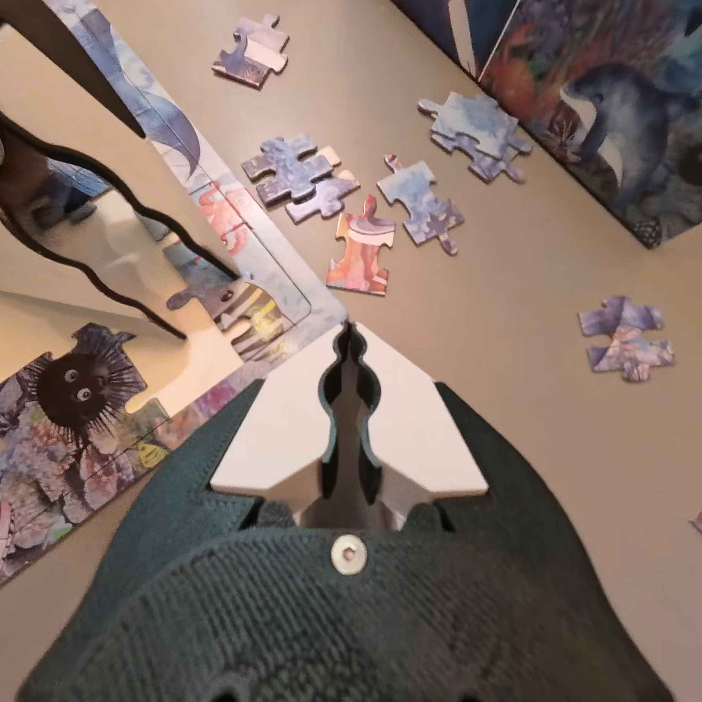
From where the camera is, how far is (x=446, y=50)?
0.647ft

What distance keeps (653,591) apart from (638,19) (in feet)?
0.861

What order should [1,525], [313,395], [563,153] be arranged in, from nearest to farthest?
[313,395] < [1,525] < [563,153]

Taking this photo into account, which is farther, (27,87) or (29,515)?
(29,515)

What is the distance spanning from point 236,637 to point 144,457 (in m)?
0.139

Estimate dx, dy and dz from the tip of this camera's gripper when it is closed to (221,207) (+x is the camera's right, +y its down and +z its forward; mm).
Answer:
(-77, -71, 22)

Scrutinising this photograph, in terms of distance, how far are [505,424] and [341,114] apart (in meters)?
0.213

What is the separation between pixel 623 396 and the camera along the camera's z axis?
0.158 metres

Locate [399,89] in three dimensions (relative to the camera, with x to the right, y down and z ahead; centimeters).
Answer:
(3.2, -17.2, 19.3)

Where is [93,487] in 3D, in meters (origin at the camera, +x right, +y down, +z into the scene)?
(-0.127, 0.067, 0.145)

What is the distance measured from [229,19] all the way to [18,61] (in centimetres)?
17.1

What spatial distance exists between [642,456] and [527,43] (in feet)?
0.761

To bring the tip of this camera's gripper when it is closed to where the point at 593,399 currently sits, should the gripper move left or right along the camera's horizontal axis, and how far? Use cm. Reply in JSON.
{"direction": "right", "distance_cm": 13.0}

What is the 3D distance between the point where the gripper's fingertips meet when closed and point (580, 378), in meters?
0.128

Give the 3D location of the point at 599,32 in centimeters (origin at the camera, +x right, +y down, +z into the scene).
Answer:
(12.0, -15.4, 14.2)

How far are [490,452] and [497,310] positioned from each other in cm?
11.6

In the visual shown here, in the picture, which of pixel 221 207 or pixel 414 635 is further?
pixel 221 207

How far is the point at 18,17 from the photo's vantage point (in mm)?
94

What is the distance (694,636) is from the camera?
0.136 metres

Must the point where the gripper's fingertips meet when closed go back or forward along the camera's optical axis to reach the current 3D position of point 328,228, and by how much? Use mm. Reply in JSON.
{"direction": "forward", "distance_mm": 22}

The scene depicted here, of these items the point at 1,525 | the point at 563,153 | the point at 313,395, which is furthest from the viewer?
the point at 563,153

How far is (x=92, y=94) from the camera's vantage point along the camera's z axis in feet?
0.354

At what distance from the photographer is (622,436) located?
15.4 cm

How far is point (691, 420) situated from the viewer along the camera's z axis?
0.510 feet

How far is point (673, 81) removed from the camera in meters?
0.133

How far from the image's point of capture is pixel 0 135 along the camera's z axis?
0.120 metres

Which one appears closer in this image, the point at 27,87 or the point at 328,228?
the point at 27,87
